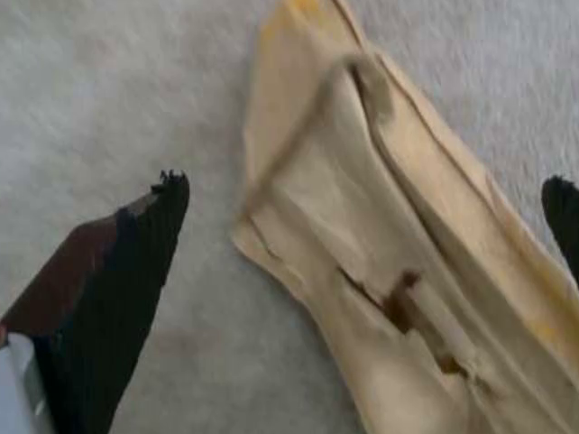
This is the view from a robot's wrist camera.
Measured from the camera, the closer of the surface at column 342, row 224 and the surface at column 112, row 152 is the surface at column 342, row 224.
The depth at the paper bag at pixel column 405, row 290 is fourteen centimetres.
Out of the surface at column 546, row 8 and the surface at column 196, row 198, the one further from the camera is the surface at column 546, row 8.
Depth comparison of the surface at column 215, row 198 and the surface at column 367, row 217: the farther is the surface at column 215, row 198.
In this image, the depth of the surface at column 527, row 124 is roughly twenty-one centimetres.
